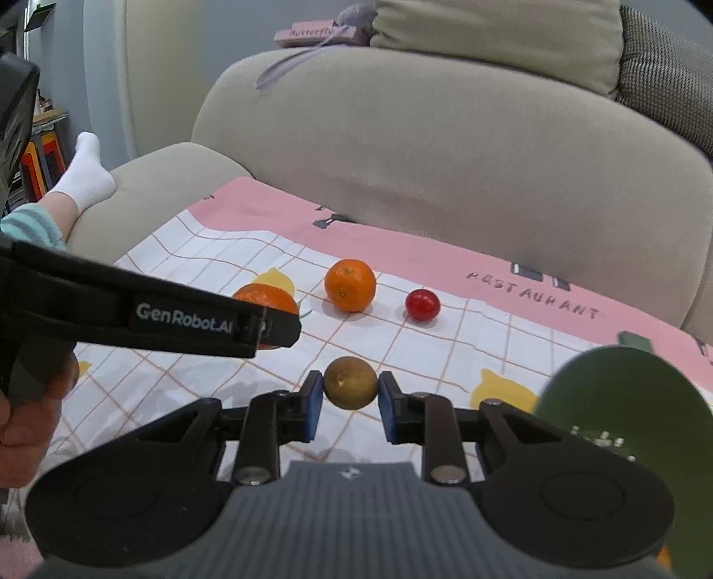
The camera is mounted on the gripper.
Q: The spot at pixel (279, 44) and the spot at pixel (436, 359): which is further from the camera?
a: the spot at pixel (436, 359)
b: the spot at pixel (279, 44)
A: b
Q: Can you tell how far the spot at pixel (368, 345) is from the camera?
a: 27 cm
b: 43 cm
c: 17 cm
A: a
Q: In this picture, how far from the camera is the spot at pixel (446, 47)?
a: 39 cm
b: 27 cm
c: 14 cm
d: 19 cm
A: a
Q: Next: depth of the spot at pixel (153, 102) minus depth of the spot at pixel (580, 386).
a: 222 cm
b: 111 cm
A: b
